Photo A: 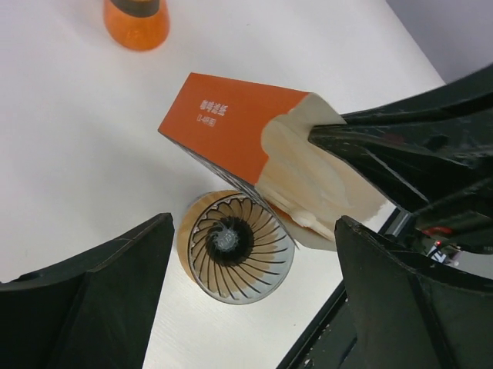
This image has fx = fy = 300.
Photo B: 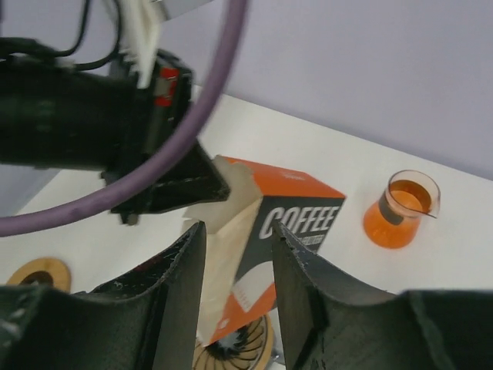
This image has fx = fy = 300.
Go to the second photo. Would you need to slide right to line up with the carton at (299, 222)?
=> yes
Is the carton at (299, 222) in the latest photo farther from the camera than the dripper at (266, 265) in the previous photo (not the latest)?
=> no
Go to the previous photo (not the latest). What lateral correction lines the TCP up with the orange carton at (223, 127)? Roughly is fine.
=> 2 centimetres to the left
